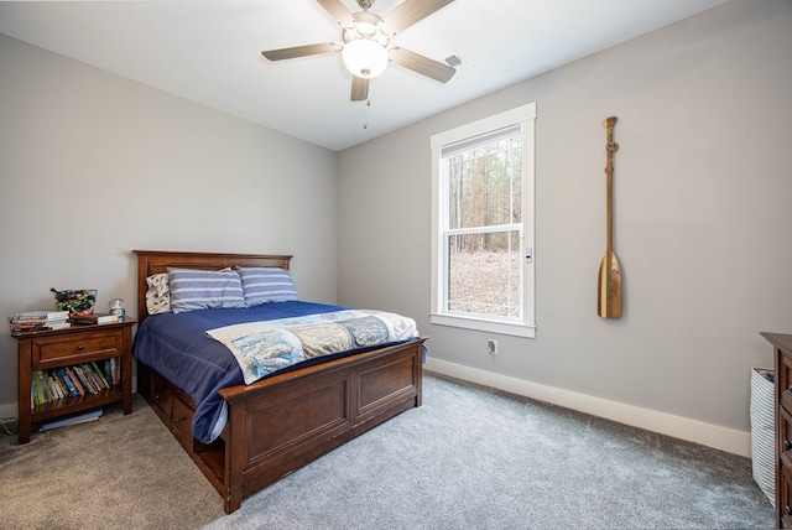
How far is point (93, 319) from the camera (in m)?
2.311
